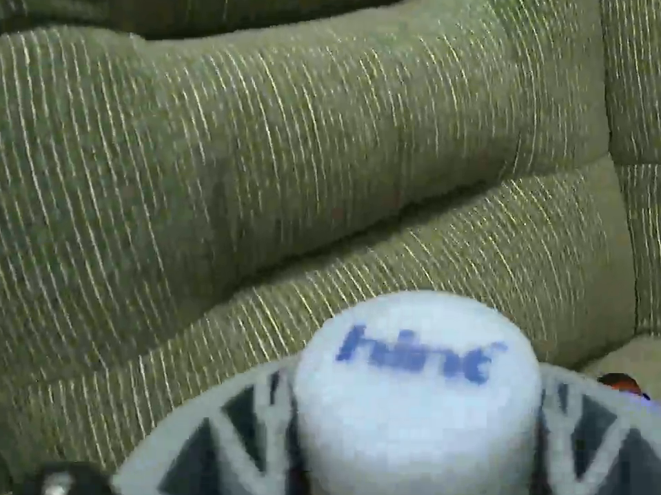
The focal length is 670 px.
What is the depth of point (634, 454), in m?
0.10
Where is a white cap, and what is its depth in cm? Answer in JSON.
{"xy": [415, 387], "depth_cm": 9.9}
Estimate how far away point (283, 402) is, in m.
0.10
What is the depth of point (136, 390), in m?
0.43
